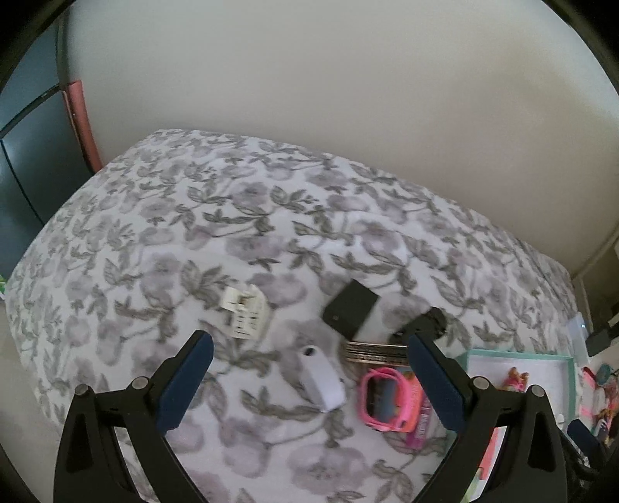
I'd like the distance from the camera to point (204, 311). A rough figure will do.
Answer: Approx. 0.24 m
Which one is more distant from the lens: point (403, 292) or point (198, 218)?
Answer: Point (198, 218)
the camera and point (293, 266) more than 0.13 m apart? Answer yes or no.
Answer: Yes
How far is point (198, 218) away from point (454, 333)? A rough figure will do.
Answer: Approx. 0.39 m
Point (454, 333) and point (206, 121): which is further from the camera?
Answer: Point (206, 121)
